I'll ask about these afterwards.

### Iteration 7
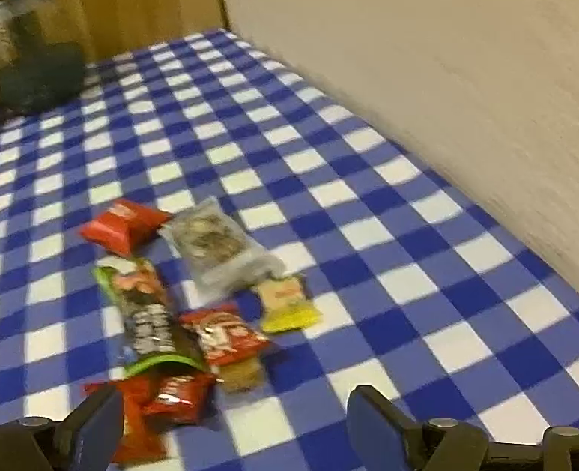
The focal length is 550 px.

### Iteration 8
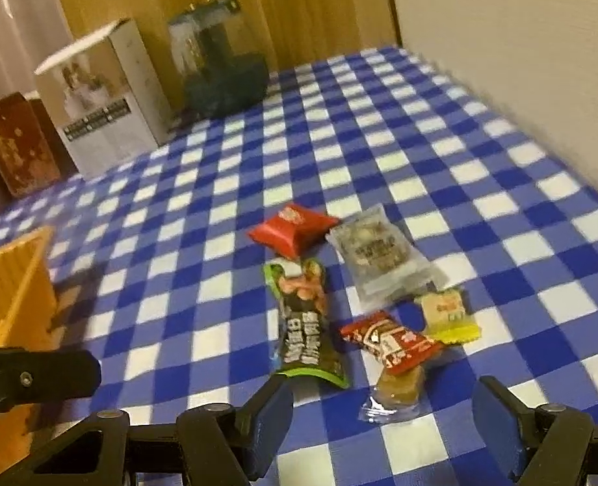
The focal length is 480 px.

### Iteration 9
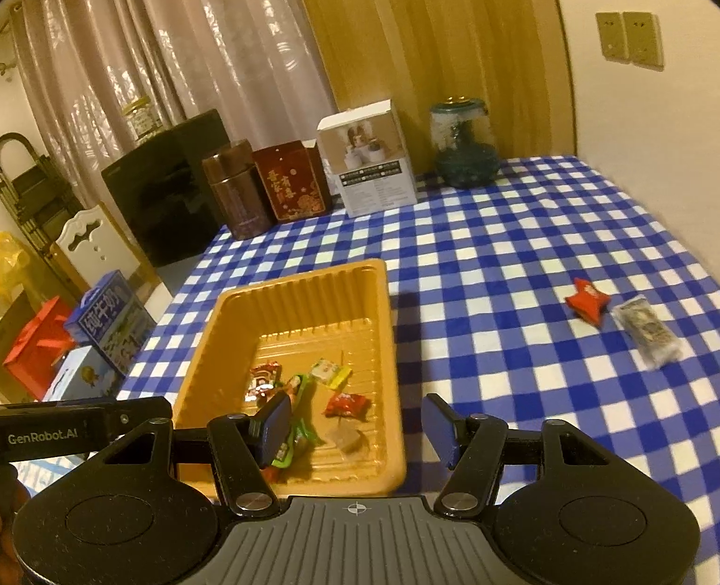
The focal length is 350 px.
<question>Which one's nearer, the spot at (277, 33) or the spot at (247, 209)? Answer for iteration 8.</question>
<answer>The spot at (247, 209).</answer>
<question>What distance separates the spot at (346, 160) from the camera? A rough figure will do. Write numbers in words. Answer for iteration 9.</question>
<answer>Five hundred eighty-four millimetres.</answer>
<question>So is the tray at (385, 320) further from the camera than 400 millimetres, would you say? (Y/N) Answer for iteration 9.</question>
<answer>N.</answer>
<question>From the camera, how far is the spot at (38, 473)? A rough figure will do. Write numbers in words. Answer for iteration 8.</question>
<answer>Sixty-five millimetres.</answer>
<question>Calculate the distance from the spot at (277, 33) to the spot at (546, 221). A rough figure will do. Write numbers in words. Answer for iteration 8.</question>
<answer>Five hundred sixty-seven millimetres.</answer>
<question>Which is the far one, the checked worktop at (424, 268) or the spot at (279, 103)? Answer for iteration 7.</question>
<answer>The spot at (279, 103).</answer>
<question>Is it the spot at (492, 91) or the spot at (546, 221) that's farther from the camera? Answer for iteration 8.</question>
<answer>The spot at (492, 91).</answer>
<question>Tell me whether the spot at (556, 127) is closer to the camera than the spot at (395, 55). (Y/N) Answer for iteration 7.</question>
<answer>Y.</answer>
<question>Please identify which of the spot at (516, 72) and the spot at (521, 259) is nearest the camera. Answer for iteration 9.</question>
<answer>The spot at (521, 259).</answer>
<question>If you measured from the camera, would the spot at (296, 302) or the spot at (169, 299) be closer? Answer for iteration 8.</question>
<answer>The spot at (296, 302).</answer>
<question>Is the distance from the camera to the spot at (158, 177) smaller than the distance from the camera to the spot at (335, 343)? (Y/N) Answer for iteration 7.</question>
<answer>N.</answer>
